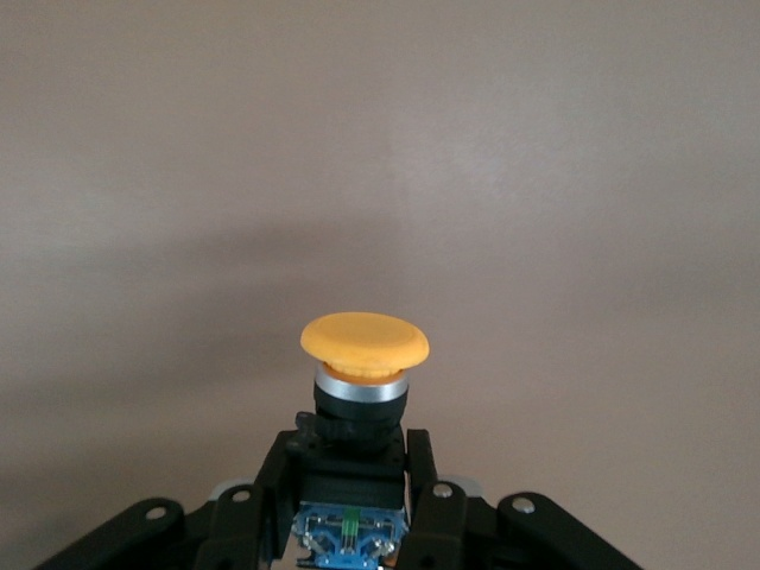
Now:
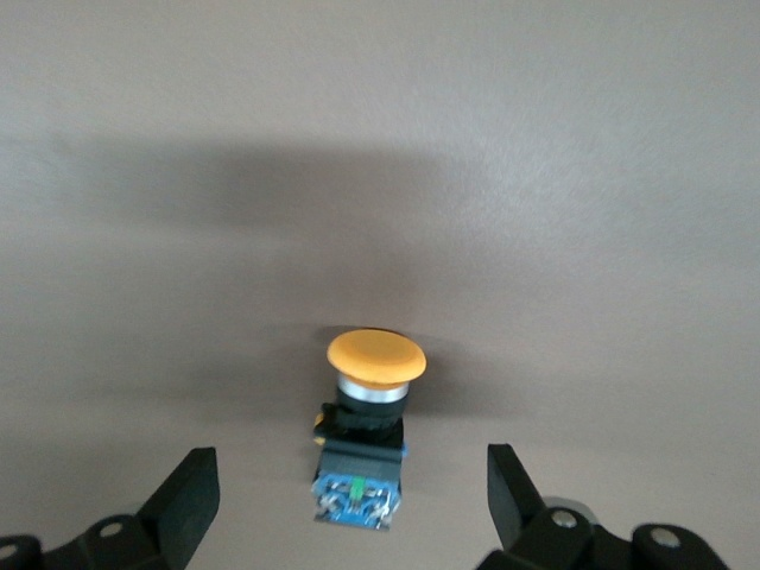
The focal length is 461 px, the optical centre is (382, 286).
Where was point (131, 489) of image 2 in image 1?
[432, 322]
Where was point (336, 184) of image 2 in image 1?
[517, 144]
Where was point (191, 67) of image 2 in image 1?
[446, 105]
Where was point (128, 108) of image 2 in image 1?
[419, 129]
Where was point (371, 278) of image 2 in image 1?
[538, 184]
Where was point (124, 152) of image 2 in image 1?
[419, 149]
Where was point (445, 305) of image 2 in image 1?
[575, 190]
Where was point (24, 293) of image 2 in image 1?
[374, 228]
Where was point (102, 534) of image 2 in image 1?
on the gripper
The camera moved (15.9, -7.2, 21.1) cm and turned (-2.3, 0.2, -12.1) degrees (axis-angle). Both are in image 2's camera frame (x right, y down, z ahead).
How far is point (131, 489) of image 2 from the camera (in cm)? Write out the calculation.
Same point in image 1: (432, 322)
Lens distortion: small
Corrected for the turn = (432, 322) rotated by (2.3, -0.2, 12.1) degrees = (424, 313)
Shift in x = 424 - 131 = 293 px
Pixels from centre = 424 - 382 = 42 px
Depth = (focal length × move right - pixels from centre × move ahead) / shift = (461 × 15.9 - 42 × 21.1) / 293 = (7329.9 - 886.2) / 293 = 6443.7 / 293 = 22.0 cm
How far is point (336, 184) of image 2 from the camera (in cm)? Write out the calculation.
Same point in image 1: (517, 144)
Lens distortion: small
Corrected for the turn = (517, 144) rotated by (2.3, -0.2, 12.1) degrees = (546, 156)
Shift in x = 546 - 336 = 210 px
Pixels from centre = 546 - 382 = 164 px
Depth = (focal length × move right - pixels from centre × move ahead) / shift = (461 × 15.9 - 164 × 21.1) / 210 = (7329.9 - 3460.4) / 210 = 3869.5 / 210 = 18.4 cm
